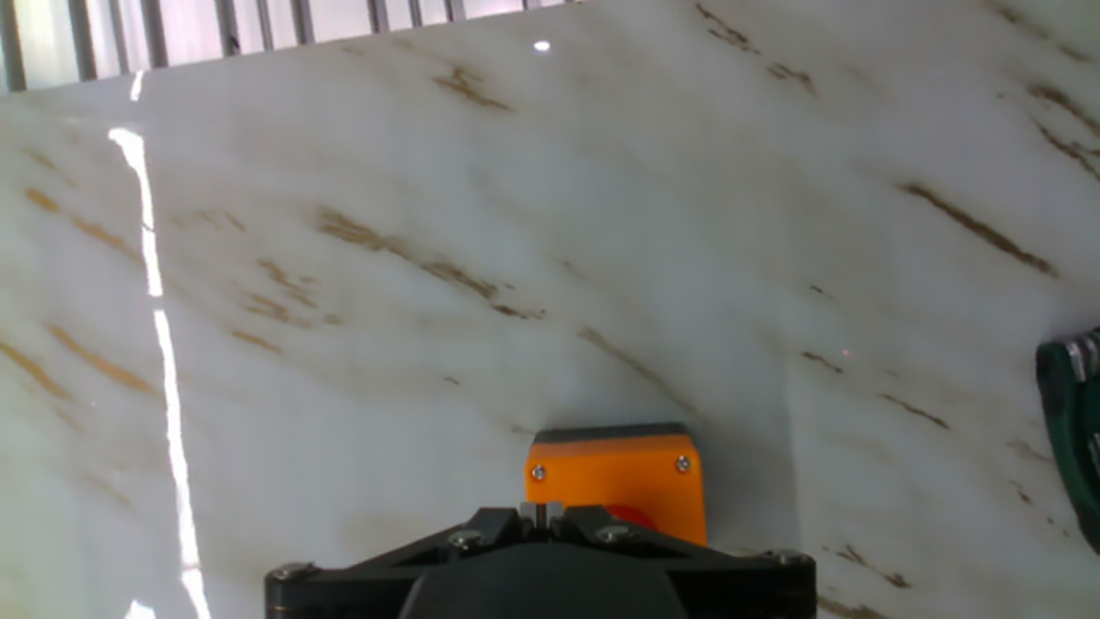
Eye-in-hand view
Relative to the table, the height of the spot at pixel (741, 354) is 0.0 inches.
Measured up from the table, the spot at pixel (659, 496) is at 2.5 inches.
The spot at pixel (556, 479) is 2.5 inches above the table.
